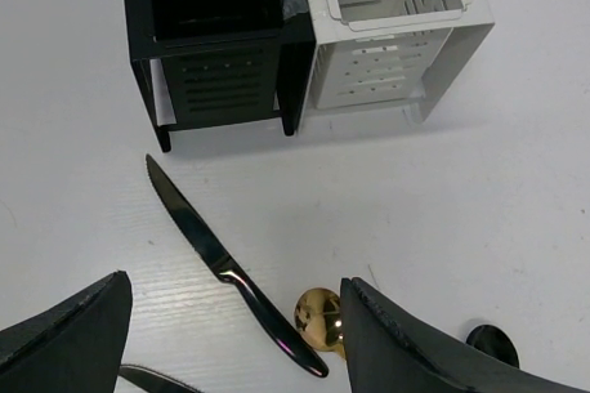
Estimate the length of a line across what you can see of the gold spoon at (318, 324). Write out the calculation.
Real size ≈ 4.4 cm
Edge pixels: (315, 289), (321, 350)
Apparent size = √((321 - 315)² + (350 - 289)²) = 61 px
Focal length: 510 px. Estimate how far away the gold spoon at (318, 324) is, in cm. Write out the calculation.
Distance from the camera = focal length · real size / apparent size = 510 · 4.4 / 61 = 36.8 cm
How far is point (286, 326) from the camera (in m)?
0.370
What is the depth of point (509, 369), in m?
0.082
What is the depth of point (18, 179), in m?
0.400
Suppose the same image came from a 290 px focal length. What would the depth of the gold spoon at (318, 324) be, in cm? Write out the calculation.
Distance from the camera = focal length · real size / apparent size = 290 · 4.4 / 61 = 20.9 cm
